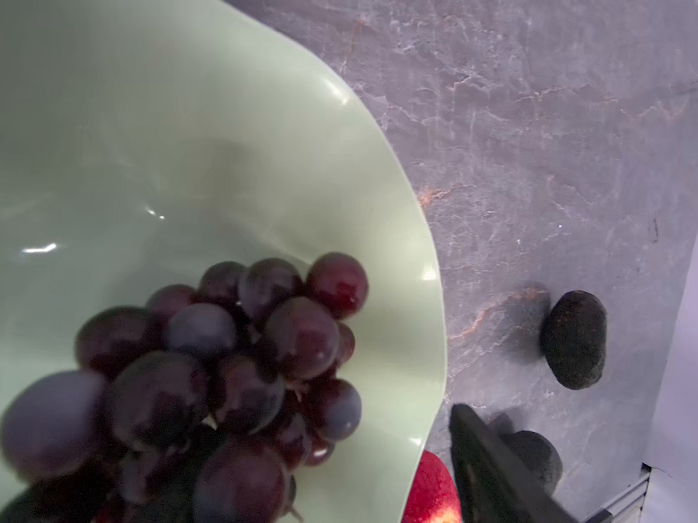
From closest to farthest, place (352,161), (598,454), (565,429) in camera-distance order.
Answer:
1. (352,161)
2. (565,429)
3. (598,454)

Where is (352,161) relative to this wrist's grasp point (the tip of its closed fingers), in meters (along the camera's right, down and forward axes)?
(0.003, -0.080, 0.000)

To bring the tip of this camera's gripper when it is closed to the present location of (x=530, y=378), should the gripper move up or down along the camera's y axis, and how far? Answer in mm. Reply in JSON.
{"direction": "down", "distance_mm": 62}

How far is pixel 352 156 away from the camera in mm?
94

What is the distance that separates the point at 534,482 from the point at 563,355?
272 mm

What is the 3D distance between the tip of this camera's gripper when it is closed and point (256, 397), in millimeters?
36

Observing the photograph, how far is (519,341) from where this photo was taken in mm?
287

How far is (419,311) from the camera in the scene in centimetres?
12.7

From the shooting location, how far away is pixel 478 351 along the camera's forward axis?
255 mm

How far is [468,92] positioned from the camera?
0.21 m

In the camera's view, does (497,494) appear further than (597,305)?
No

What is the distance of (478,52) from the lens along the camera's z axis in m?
0.21

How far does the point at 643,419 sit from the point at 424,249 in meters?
0.71

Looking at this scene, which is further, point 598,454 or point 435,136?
point 598,454

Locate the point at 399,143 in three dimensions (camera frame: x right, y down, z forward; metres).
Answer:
(0.031, -0.069, 0.183)

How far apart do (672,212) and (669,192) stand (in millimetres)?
39

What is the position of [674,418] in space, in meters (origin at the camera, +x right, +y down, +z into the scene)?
(0.608, 0.274, 0.560)

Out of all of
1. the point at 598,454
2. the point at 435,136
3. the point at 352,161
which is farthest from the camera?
the point at 598,454

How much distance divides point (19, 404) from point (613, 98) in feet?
1.56

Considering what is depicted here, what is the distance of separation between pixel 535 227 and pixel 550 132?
0.264 ft

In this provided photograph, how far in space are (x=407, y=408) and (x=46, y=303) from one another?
147 millimetres

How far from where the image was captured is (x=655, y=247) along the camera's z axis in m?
0.45

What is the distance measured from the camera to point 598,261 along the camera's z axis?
352 mm

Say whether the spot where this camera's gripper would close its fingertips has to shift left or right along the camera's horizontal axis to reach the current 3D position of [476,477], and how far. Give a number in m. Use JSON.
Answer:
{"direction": "right", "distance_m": 0.035}

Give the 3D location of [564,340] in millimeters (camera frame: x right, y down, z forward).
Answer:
(202, 69, 280)

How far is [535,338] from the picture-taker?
0.30 meters
